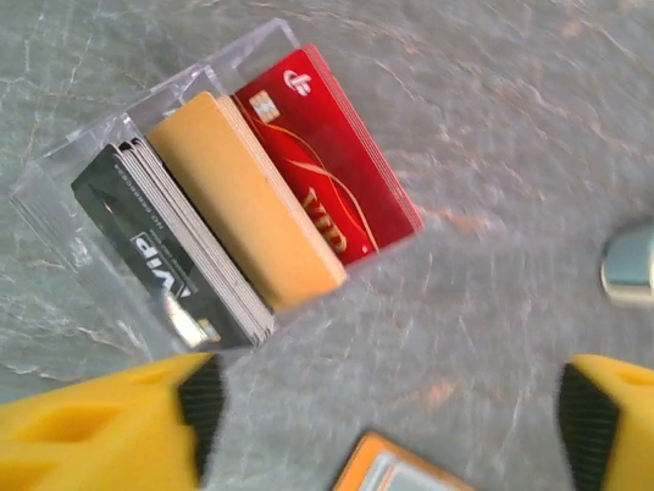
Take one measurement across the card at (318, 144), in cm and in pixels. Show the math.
True size ≈ 8.4 cm
Edge pixels: (271, 68), (383, 247)
Apparent size = sqrt((383 - 271)^2 + (247 - 68)^2) = 211 px
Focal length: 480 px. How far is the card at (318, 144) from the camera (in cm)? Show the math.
Distance from the camera = focal length * true size / apparent size = 480 * 8.4 / 211 = 19.1 cm
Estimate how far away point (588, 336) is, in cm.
33.2
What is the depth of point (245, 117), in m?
0.192
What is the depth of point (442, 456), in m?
0.276
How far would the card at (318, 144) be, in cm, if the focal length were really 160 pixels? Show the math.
Distance from the camera = focal length * true size / apparent size = 160 * 8.4 / 211 = 6.4 cm
